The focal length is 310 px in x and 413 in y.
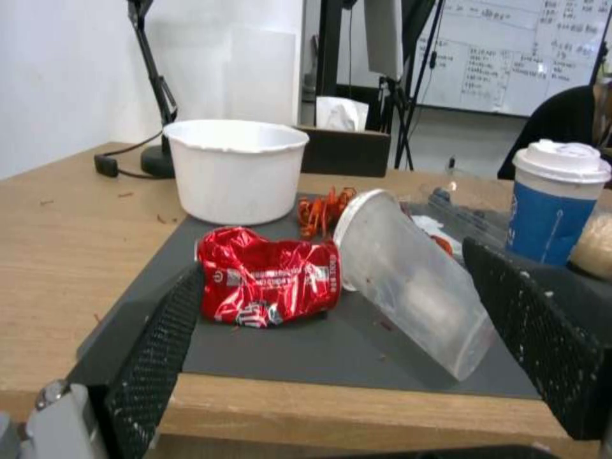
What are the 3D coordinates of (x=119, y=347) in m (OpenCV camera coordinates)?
(-0.045, 0.021, 0.075)

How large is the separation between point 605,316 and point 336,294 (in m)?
0.216

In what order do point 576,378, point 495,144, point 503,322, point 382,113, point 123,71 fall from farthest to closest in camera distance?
point 495,144, point 382,113, point 123,71, point 503,322, point 576,378

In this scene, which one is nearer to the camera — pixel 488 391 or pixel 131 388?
pixel 131 388

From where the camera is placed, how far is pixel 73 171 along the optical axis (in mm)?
599

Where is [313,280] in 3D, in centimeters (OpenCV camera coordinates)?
(0.7, 3.2, 28.1)

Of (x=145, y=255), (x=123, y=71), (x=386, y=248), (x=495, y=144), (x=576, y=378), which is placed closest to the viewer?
(x=576, y=378)

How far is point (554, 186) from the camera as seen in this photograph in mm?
324

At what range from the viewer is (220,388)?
22.4 cm

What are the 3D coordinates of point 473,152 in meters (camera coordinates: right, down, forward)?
(1.505, -0.542, 2.756)

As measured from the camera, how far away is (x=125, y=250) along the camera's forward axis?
15.12 inches

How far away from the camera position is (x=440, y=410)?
0.726ft

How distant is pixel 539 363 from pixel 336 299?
0.206 meters

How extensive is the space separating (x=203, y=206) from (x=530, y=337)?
0.412 m

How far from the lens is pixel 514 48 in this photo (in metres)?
2.332

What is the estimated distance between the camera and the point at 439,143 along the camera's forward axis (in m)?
2.736

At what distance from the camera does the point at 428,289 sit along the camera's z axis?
246 millimetres

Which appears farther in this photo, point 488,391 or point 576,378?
point 488,391

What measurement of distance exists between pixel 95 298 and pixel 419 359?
0.310 metres

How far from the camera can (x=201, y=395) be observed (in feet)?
0.716

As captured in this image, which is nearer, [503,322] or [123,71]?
[503,322]

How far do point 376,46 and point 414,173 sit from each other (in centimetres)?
82.7

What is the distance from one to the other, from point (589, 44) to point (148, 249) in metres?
3.234
